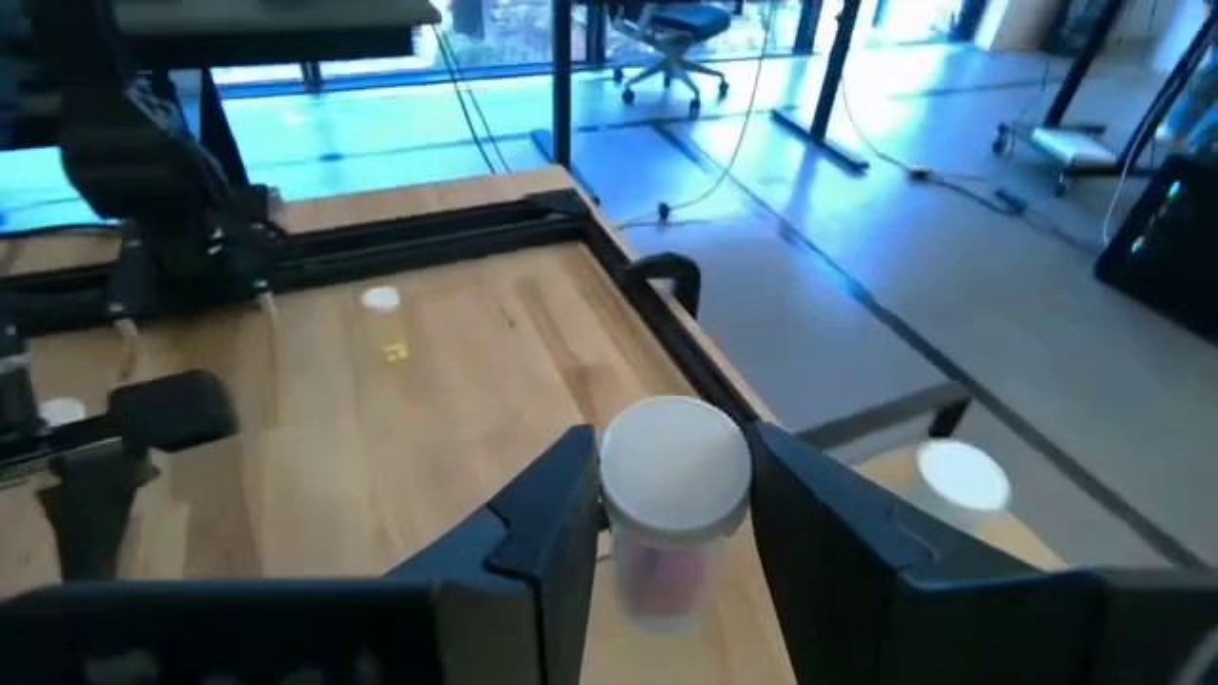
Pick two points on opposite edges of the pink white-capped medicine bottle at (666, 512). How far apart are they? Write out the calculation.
Real span ≈ 2.2 cm
Opposite edges: (610, 522), (749, 499)
Apparent span = √((749 − 610)² + (522 − 499)²) = 141 px
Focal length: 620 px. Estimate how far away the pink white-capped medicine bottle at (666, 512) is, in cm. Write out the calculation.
Distance = focal length × real span / apparent span = 620 × 2.2 / 141 = 9.7 cm
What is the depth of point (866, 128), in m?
3.332
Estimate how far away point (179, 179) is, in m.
0.467
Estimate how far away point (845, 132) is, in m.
3.266
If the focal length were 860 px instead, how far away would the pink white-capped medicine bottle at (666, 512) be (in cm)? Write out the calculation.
Distance = focal length × real span / apparent span = 860 × 2.2 / 141 = 13.4 cm
